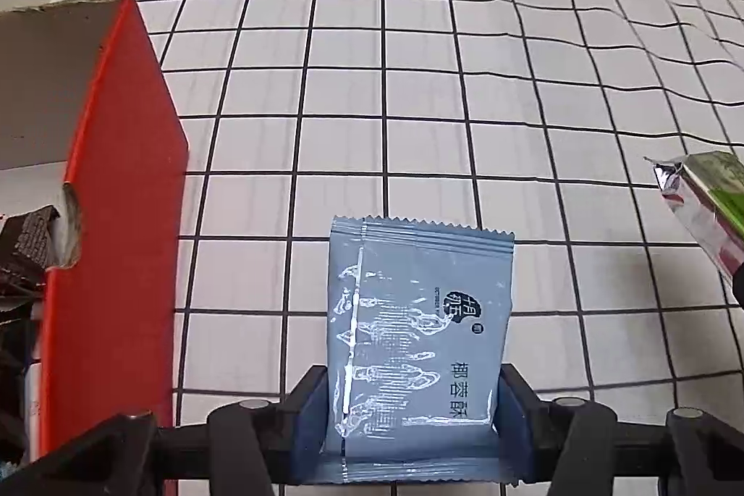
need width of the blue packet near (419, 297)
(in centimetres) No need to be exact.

Approximately 5 centimetres

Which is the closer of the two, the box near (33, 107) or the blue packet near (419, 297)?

The blue packet

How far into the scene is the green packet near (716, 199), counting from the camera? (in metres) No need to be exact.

Approximately 0.18 metres

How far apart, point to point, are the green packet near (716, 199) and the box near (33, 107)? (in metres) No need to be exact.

Approximately 0.32 metres

